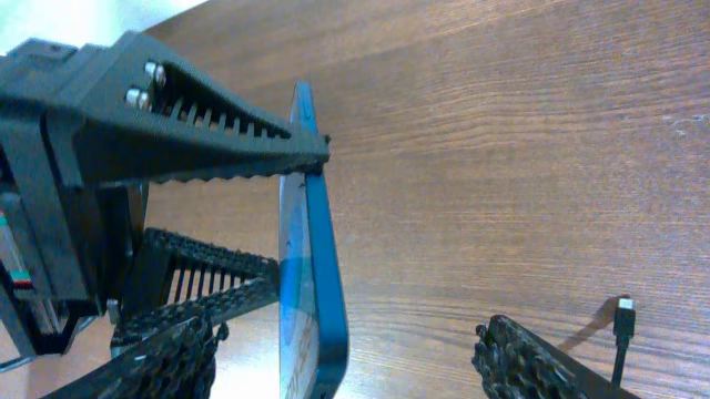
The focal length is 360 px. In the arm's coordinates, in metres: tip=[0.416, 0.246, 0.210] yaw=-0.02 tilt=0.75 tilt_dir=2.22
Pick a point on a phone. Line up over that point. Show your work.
Phone: pixel (312, 310)
Where the gripper would land: (350, 330)
Error right in the image ≈ -0.008 m
Error up in the image ≈ 0.005 m
Image right, in the arm's axes = (cos(yaw), sin(yaw)) = (cos(-0.02), sin(-0.02)) = (1.000, -0.020)
Image up, in the arm's axes = (-sin(yaw), cos(yaw)) = (0.020, 1.000)
Move = error right × image right + error up × image up = -0.008 × (1.000, -0.020) + 0.005 × (0.020, 1.000) = (-0.008, 0.005) m
New position = tip + move = (0.416, 0.246) + (-0.008, 0.005) = (0.408, 0.251) m
Length of the move = √((-0.008)² + 0.005²) = 0.009 m
Lined up already (within 0.02 m)? 0.009 < 0.02, so yes
